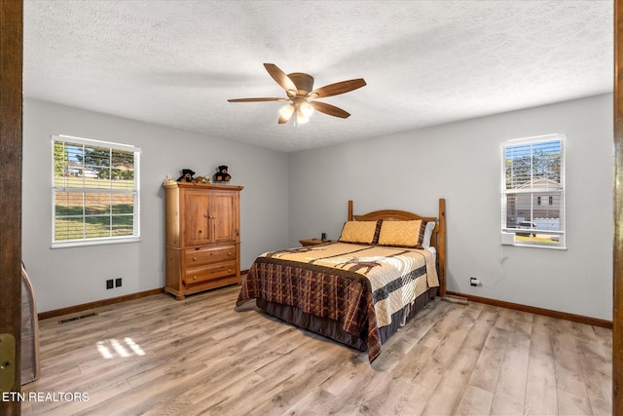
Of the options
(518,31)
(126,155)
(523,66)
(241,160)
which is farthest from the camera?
(241,160)

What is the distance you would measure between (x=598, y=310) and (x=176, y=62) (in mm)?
4855

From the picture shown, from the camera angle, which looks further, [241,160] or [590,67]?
[241,160]

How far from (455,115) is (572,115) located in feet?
3.94

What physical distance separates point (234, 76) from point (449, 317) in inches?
137

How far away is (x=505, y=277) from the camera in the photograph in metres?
3.64

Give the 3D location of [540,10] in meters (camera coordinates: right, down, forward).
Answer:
(1.44, -1.24, 1.80)

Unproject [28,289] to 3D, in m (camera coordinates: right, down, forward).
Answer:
(-2.06, 0.60, 2.09)

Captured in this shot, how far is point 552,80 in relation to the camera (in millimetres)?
2730

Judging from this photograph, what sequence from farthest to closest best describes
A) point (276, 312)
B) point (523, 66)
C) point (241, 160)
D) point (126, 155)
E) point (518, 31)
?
point (241, 160), point (126, 155), point (276, 312), point (523, 66), point (518, 31)

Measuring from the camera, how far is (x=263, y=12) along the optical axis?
5.95 feet

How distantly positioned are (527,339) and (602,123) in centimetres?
243

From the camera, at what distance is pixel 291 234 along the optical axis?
6.14m

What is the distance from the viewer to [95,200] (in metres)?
3.71

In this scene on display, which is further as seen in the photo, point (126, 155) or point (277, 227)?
point (277, 227)

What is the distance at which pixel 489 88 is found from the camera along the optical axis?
2.91 m

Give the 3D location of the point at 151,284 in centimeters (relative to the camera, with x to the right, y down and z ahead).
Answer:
(-231, 111, 414)

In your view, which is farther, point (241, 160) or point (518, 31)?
point (241, 160)

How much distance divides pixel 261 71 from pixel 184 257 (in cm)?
272

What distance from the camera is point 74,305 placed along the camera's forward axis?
346 centimetres

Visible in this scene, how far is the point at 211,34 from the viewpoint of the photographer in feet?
6.66

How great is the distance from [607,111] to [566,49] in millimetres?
1489

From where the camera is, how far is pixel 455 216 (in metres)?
4.05
